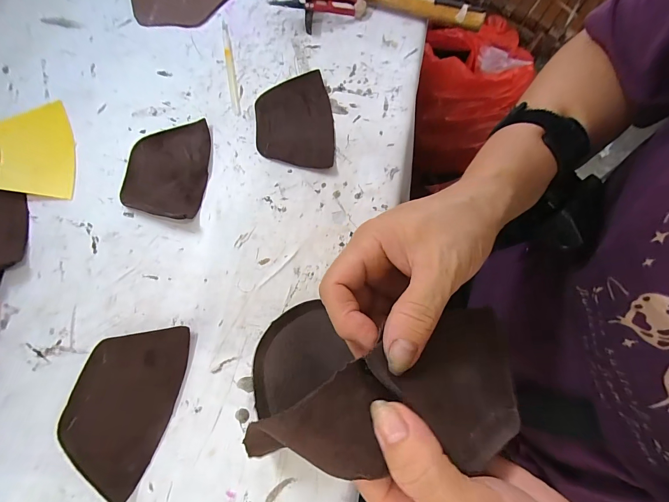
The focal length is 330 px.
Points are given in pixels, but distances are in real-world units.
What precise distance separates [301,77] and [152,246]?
0.701ft

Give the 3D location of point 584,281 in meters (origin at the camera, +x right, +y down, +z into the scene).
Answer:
(0.179, 0.022, 0.234)

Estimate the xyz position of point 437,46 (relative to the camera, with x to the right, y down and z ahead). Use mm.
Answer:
(210, -418, 669)

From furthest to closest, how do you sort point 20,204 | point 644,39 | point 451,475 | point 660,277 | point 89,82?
point 89,82 → point 20,204 → point 644,39 → point 660,277 → point 451,475

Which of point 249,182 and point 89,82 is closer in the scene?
point 249,182

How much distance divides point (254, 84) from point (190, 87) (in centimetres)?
6.5

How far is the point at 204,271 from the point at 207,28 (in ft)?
0.92

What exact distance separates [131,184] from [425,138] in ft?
1.86

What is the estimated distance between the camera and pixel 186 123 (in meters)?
0.32

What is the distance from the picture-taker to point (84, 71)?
345mm

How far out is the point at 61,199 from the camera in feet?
0.96

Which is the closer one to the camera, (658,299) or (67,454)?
(658,299)

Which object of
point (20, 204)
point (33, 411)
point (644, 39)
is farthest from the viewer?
point (20, 204)

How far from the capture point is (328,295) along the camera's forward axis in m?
0.17

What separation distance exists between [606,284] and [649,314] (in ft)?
0.09

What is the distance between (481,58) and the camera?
0.65m

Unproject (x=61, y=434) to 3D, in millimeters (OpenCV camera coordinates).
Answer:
(-186, 126, 223)

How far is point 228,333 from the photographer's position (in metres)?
0.25

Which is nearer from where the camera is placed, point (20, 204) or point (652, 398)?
point (652, 398)

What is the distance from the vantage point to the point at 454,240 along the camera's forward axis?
16.8cm

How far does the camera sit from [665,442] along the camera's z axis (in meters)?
0.18

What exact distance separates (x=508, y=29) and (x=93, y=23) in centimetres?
75.7

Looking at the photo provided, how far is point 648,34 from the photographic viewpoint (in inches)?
8.18
